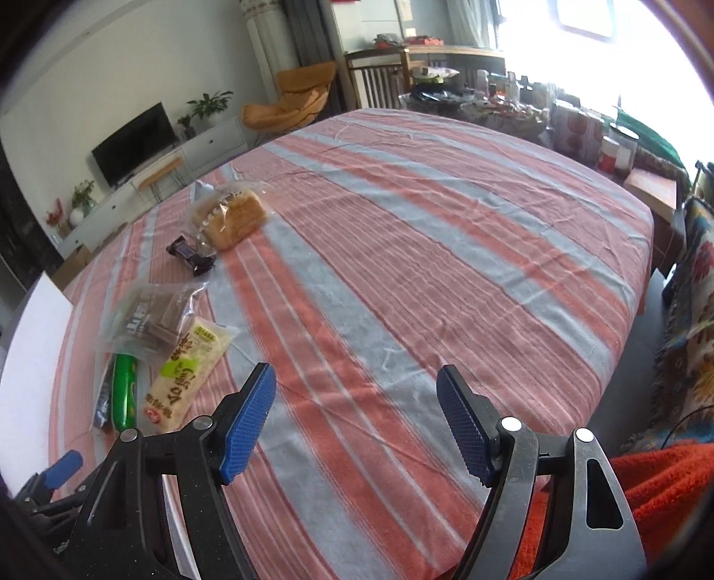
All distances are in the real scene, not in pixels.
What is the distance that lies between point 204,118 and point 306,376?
2.996m

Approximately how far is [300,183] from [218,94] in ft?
9.160

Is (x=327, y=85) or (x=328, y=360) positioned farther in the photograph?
(x=327, y=85)

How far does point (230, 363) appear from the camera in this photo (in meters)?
0.191

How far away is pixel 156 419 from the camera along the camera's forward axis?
146mm

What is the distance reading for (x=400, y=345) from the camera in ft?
0.572

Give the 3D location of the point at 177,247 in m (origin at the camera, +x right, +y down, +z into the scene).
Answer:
(-0.223, -0.061, 0.295)

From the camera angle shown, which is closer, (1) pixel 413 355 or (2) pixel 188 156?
(1) pixel 413 355

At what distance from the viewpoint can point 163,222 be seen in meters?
0.418

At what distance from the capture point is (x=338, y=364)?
0.175 metres

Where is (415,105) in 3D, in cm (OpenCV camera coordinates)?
(19.3, -59.1, 69.7)

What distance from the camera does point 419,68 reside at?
1.385m

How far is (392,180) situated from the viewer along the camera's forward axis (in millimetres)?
317

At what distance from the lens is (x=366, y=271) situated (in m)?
0.224

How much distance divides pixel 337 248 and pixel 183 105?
9.687ft

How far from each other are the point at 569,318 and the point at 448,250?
0.115m

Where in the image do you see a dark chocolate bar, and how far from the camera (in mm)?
(190, 257), 270 mm

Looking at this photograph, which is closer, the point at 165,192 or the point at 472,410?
the point at 472,410
